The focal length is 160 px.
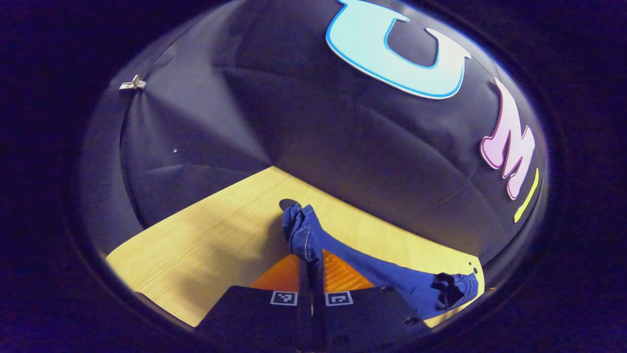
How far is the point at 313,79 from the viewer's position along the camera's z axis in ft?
0.868

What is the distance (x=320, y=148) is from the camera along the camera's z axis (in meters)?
0.371

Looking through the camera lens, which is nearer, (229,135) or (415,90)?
(415,90)

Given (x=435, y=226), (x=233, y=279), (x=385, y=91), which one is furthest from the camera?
(x=435, y=226)

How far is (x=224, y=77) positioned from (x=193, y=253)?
1.454 ft

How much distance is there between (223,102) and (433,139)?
50.6 centimetres

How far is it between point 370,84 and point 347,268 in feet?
1.052

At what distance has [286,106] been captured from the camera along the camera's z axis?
0.328m

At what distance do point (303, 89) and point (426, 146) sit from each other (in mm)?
294

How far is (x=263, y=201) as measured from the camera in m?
0.318

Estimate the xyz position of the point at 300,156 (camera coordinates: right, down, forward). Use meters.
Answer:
(-0.032, -0.067, 0.410)

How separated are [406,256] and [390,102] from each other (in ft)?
1.269

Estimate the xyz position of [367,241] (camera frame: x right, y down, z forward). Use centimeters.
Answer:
(12.3, 15.7, 30.8)

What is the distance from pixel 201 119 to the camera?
0.314 meters

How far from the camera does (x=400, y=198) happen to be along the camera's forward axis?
0.359 m

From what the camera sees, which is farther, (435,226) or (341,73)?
(435,226)

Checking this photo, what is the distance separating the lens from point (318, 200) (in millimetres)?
397

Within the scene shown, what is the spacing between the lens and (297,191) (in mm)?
399

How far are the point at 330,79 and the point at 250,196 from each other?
324 millimetres

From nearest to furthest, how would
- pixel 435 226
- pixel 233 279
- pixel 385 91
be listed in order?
1. pixel 233 279
2. pixel 385 91
3. pixel 435 226

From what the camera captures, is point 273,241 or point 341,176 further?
point 341,176

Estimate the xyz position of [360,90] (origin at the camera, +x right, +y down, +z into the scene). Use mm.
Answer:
(92, -192, 247)

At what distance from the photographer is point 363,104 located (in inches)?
10.33
